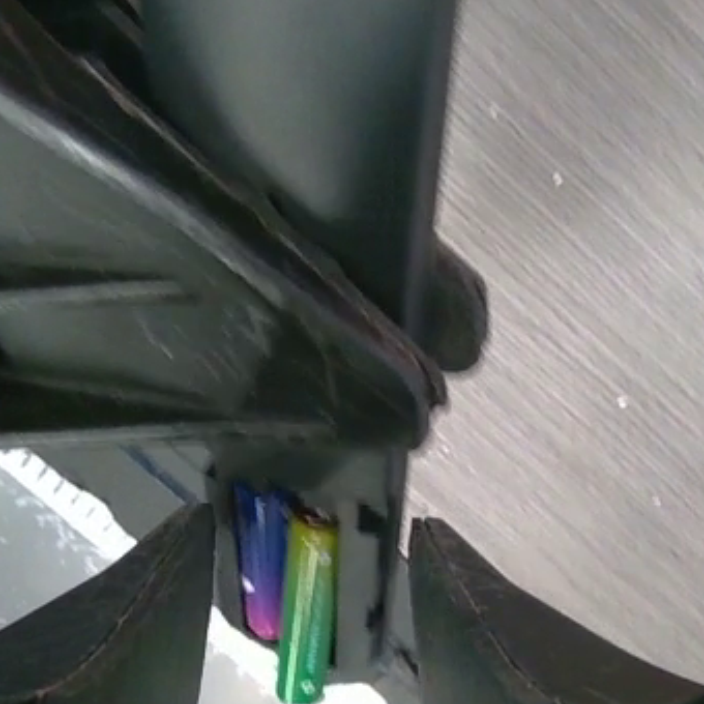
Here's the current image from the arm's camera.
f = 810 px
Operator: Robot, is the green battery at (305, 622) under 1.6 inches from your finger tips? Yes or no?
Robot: Yes
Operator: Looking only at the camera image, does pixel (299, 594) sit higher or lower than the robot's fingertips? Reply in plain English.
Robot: Pixel (299, 594) is lower in the camera image.
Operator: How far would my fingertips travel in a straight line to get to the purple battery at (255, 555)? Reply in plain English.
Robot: Measured at the fingertips, my distance to the purple battery at (255, 555) is 1.2 centimetres.
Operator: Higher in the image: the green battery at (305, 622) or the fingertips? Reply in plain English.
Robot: The fingertips are higher in the image.
